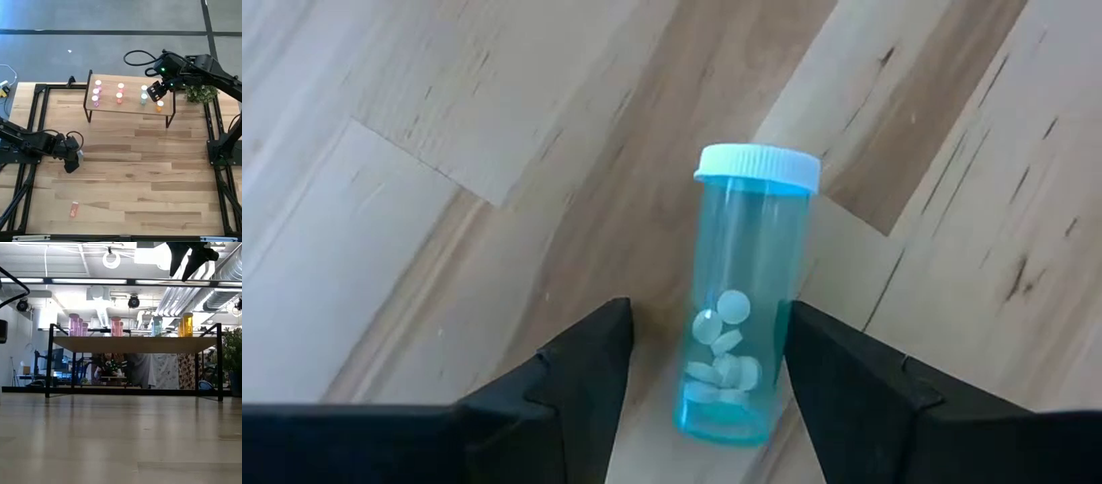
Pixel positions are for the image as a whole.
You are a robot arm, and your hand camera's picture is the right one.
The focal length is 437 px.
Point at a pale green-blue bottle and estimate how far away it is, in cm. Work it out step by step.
Position in the image: (736, 316)
Edge pixels: (734, 445), (759, 146)
Apparent span = √((759 - 734)² + (445 - 146)²) = 300 px
Physical span ≈ 6.6 cm
Depth = focal length · physical span / apparent span = 437 · 6.6 / 300 = 9.6 cm
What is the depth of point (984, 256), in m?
0.12
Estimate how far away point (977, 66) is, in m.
0.12
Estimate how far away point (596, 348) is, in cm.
7.6
